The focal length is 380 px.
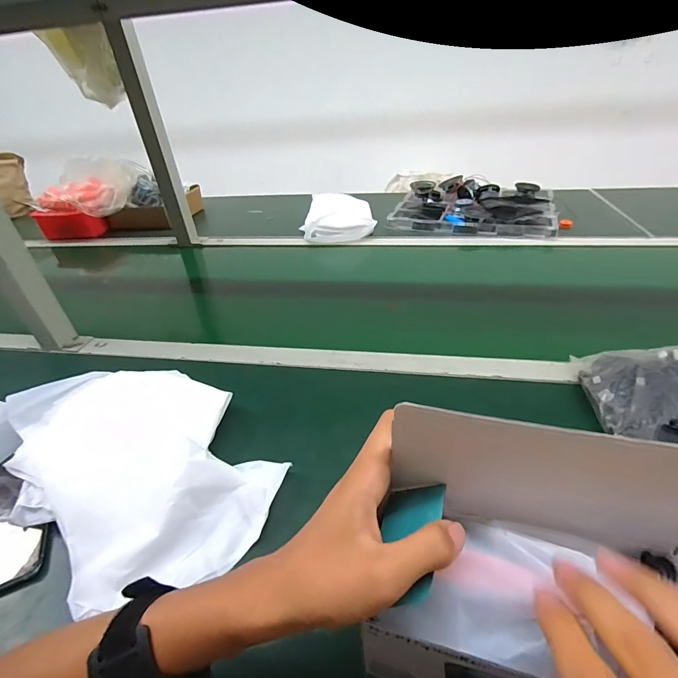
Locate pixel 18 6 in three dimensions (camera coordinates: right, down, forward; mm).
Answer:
(-506, -525, 605)

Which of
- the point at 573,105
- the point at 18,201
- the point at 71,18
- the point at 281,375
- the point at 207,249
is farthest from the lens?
the point at 573,105

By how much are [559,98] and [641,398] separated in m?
2.554

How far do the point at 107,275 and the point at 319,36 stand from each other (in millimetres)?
1282

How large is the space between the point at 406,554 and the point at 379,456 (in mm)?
55

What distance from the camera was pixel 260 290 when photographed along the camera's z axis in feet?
3.341

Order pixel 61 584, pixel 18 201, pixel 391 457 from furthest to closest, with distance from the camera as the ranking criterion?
1. pixel 18 201
2. pixel 61 584
3. pixel 391 457

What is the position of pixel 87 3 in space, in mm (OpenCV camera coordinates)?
(-446, -596, 680)

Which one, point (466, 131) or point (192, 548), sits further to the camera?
point (466, 131)

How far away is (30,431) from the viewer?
1.448ft

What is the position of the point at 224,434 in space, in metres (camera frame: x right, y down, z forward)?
(-0.138, 0.116, 0.462)

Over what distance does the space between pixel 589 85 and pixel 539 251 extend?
2.005 meters

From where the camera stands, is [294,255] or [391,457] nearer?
[391,457]

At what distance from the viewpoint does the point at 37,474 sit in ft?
1.296

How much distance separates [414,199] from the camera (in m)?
1.129

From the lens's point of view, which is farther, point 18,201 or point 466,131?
point 466,131

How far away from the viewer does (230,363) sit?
0.570 m

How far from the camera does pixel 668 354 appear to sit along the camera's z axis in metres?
0.432

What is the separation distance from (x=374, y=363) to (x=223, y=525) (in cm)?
28.5

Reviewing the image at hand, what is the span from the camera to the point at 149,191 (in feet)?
3.661

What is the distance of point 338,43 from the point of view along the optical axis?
164.1cm

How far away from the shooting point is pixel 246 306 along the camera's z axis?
1.049 m

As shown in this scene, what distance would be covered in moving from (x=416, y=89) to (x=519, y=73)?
63.0 cm
